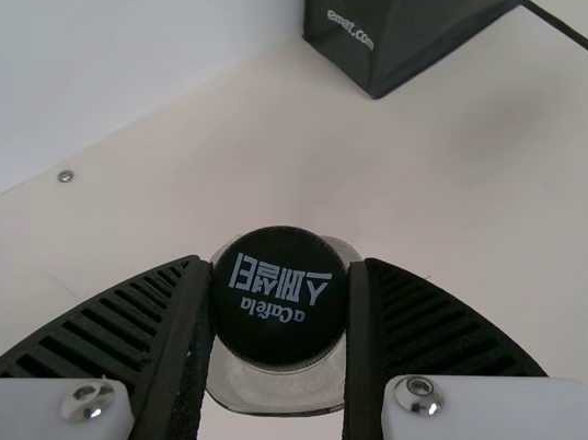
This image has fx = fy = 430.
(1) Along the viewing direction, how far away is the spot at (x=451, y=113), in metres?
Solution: 0.476 metres from the camera.
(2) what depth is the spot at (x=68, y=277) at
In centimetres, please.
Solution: Its depth is about 38.4 centimetres.
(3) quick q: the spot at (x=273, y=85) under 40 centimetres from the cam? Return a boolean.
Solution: false
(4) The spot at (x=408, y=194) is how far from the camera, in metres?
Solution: Around 0.429 metres.
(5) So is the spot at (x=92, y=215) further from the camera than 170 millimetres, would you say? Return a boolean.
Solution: true
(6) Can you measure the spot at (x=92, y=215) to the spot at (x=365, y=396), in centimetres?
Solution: Looks like 39.6 centimetres.
